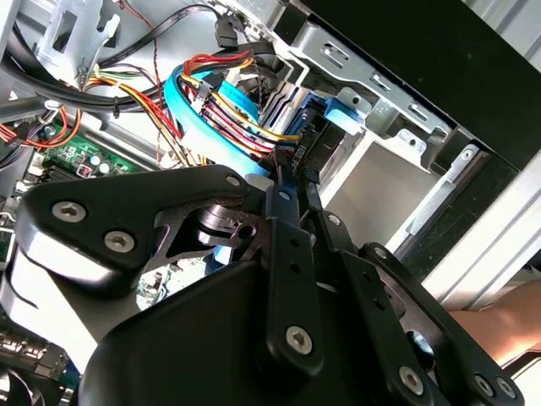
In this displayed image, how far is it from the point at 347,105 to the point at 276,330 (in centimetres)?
11.9

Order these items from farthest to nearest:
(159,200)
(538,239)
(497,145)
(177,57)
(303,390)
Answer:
(538,239), (177,57), (497,145), (159,200), (303,390)

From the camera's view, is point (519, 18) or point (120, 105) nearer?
point (120, 105)

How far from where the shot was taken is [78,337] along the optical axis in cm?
6.3

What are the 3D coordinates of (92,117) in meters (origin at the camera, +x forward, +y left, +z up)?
(0.284, 0.151, 0.072)

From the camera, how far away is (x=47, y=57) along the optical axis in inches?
8.74

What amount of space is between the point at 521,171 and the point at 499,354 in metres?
0.316

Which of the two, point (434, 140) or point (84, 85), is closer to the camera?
point (434, 140)

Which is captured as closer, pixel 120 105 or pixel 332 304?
pixel 332 304

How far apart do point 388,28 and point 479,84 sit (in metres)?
0.047

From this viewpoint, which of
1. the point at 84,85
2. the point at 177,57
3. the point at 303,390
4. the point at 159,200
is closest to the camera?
the point at 303,390

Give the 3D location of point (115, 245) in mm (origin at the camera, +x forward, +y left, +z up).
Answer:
(68, 31, -9)

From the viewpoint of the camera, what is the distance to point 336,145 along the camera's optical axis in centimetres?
16.5

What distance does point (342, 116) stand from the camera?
151 mm

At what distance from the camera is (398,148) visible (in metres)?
0.165

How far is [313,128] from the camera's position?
0.160m

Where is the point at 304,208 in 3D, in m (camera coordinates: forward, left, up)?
(0.129, -0.014, -0.003)

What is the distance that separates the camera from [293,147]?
16.4cm

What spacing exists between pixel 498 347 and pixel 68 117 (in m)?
0.497

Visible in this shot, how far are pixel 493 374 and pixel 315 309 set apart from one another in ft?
0.182

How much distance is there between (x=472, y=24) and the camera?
13.1 cm

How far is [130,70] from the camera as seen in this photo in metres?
0.278

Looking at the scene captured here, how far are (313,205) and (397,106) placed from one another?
6.1 cm
